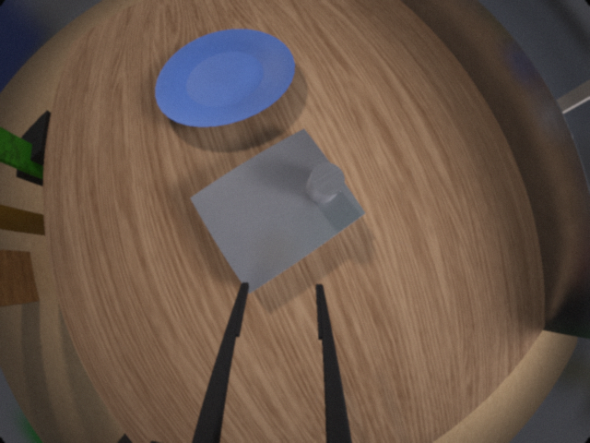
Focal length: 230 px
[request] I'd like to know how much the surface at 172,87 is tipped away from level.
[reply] 24 degrees.
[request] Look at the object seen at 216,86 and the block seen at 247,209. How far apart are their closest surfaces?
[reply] 1.8 inches.
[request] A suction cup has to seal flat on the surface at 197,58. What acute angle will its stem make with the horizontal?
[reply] 69 degrees.
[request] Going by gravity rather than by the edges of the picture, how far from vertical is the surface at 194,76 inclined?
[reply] 89 degrees.
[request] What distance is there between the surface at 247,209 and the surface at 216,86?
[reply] 7.5 inches.
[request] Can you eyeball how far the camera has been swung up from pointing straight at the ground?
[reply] 9 degrees.
